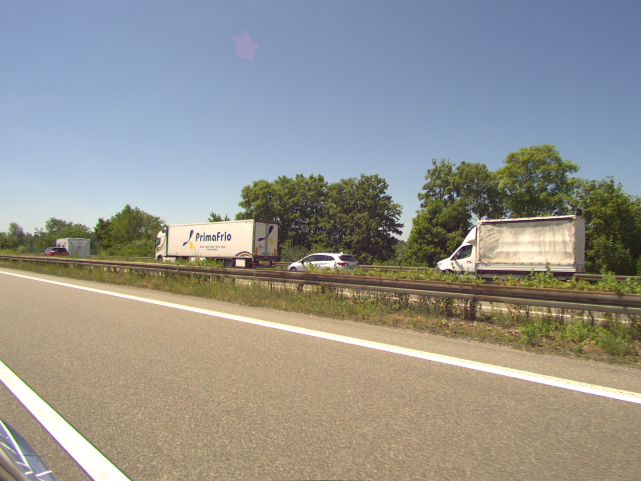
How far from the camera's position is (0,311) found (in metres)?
9.32

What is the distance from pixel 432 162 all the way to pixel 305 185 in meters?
14.9

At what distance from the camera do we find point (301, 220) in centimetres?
5205

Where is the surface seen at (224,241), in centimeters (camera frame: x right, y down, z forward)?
(-802, 4, 3351)

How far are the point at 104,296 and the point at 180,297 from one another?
2153mm

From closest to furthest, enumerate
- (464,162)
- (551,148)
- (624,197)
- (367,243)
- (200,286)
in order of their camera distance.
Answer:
(200,286)
(624,197)
(551,148)
(464,162)
(367,243)

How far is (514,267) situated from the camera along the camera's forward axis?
19.0 metres

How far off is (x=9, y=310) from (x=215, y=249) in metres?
25.0

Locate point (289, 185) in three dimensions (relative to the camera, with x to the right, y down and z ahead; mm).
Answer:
(-3892, -6706, 50303)

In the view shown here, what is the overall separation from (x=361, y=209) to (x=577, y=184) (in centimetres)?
1888

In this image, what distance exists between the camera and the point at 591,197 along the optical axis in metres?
25.8

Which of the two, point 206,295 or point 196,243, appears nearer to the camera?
point 206,295

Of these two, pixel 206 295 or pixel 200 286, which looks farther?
pixel 200 286

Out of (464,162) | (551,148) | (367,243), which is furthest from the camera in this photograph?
(367,243)

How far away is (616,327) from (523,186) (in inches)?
996

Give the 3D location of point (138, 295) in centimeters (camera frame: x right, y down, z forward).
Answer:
(-554, 163, 1226)

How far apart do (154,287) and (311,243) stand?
30.5m

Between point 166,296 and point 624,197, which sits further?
point 624,197

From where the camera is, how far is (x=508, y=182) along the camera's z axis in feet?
94.6

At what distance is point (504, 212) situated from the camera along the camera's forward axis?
32399 mm

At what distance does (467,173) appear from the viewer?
103 feet

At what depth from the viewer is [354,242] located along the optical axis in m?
39.8

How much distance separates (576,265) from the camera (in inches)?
674
